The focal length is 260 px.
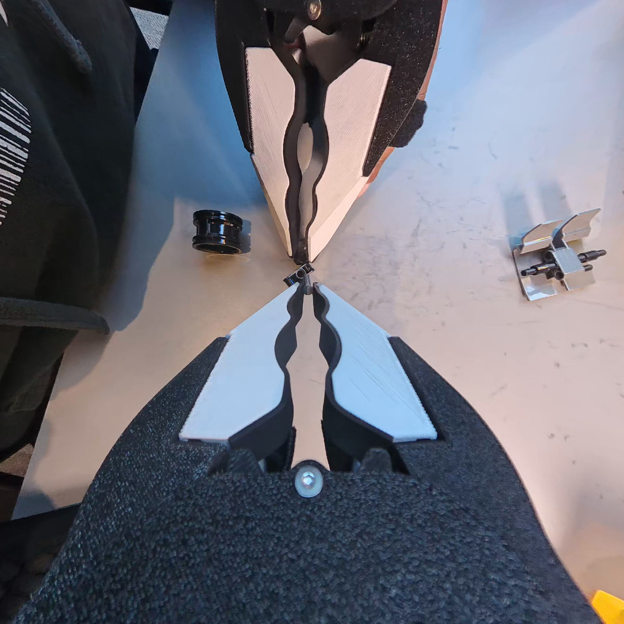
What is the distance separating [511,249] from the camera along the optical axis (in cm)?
19.9

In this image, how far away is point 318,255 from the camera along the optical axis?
17.8cm

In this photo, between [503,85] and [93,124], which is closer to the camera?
[93,124]

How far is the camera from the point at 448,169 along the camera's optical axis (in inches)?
7.74

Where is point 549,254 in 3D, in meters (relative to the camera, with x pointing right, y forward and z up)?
(0.174, 0.192, 0.042)

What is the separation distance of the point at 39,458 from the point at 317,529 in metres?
0.24

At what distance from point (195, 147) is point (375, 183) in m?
0.13

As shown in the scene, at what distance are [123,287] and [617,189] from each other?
1.239ft

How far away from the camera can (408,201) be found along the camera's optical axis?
0.20 m

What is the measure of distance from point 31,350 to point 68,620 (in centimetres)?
16.6

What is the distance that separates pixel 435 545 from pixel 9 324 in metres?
0.17

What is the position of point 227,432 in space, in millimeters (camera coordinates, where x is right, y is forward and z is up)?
(-21, 64, -30)

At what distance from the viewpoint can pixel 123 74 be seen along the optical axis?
0.540 feet

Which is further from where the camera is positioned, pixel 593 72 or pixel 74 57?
pixel 593 72

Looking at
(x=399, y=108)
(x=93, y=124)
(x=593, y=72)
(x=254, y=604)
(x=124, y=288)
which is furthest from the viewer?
(x=593, y=72)

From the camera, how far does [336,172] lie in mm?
131

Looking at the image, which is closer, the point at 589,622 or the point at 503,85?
the point at 589,622

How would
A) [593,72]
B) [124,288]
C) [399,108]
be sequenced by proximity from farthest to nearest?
1. [593,72]
2. [124,288]
3. [399,108]

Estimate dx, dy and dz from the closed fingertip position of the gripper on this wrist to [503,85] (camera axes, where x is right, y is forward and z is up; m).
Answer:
(0.146, 0.046, 0.158)

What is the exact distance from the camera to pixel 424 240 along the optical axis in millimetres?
196

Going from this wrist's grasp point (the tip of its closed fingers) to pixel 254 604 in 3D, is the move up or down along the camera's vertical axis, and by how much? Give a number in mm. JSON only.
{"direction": "down", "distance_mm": 57}

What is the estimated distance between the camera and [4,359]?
0.440 feet

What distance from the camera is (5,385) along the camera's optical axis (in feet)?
0.47

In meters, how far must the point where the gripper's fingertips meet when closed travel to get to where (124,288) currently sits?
0.13

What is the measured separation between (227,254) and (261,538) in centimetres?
17.0

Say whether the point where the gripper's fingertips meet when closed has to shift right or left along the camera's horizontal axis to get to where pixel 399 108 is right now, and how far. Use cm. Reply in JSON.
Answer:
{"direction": "right", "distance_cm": 3.7}

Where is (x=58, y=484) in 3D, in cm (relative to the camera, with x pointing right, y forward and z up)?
(-17.3, 17.9, -11.7)
